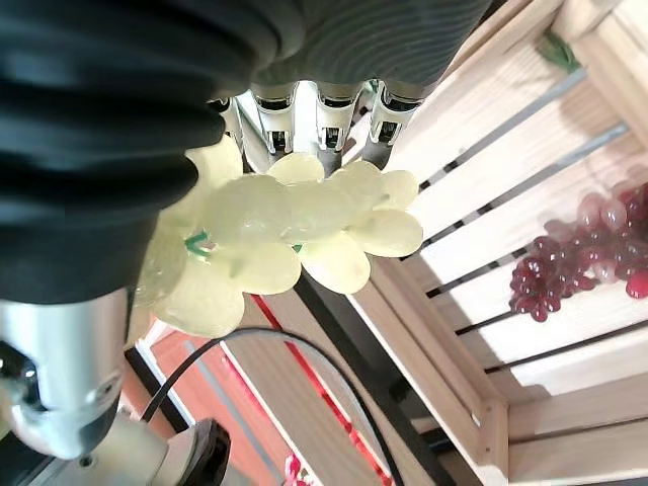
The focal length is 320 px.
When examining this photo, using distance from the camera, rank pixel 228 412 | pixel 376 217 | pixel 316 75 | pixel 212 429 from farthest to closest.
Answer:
pixel 228 412
pixel 212 429
pixel 376 217
pixel 316 75

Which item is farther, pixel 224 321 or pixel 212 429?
pixel 212 429

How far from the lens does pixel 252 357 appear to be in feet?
1.227

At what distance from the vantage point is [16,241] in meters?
0.058

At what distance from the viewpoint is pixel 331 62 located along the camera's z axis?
0.266 ft

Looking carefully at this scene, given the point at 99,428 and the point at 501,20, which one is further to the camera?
the point at 501,20

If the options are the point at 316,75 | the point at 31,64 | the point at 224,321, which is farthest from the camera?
the point at 224,321

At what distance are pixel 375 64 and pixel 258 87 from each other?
45 mm

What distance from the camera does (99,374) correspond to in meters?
0.099

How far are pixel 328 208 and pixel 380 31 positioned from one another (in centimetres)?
4.7

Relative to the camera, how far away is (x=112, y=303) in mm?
84

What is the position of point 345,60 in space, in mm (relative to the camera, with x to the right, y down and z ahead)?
(9, -50, 80)

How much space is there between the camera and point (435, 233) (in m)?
0.467

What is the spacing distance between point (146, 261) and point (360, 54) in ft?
0.262

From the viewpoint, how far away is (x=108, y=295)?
8.0 centimetres

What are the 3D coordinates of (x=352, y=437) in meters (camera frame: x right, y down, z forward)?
(0.054, 0.222, 0.403)

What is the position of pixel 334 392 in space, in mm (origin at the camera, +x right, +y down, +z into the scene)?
(32, 170, 413)

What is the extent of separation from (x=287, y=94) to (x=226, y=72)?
0.073 meters

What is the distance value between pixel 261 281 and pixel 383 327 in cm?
35.0

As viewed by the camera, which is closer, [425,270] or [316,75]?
[316,75]

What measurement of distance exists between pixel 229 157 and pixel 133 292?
0.052 m

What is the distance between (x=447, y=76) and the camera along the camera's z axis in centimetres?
29.4

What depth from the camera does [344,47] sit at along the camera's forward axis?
0.076 m
